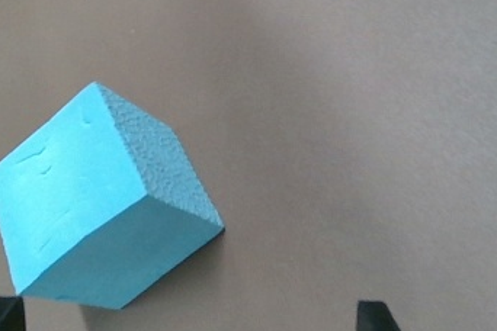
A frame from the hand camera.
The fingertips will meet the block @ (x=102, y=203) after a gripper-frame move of 35 millimetres to the left, 22 millimetres up and 38 millimetres forward.
